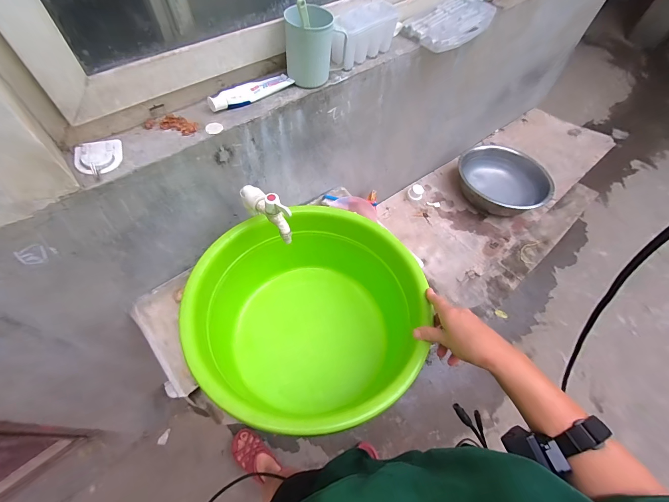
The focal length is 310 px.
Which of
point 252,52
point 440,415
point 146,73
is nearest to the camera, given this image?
point 146,73

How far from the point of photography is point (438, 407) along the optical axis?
52.62 inches

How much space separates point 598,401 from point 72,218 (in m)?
1.970

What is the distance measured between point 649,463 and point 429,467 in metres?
1.646

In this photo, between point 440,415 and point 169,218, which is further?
point 440,415

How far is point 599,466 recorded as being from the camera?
315 millimetres

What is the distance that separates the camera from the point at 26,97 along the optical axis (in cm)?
40.9

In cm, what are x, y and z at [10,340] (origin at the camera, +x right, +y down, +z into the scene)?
(-53.8, 14.8, 51.6)

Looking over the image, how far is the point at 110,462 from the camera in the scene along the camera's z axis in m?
1.076

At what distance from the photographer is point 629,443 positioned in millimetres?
1329

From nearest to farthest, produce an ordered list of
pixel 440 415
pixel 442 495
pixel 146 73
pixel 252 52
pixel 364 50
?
pixel 442 495, pixel 146 73, pixel 252 52, pixel 364 50, pixel 440 415

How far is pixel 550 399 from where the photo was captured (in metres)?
0.354

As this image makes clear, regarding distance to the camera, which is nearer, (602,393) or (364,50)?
(364,50)

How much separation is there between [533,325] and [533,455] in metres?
1.505

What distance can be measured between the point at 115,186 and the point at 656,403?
7.014 feet

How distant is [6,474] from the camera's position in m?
0.900

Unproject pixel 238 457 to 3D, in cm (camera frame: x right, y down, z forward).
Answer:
(-35.0, 74.8, 112.9)

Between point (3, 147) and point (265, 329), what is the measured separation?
19.19 inches

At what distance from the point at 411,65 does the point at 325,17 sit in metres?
0.294

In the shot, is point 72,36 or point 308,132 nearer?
point 72,36

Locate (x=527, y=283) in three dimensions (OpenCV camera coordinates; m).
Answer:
(1.045, 0.174, 1.682)

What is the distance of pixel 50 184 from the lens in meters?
0.408

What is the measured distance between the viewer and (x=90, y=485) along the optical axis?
1049mm
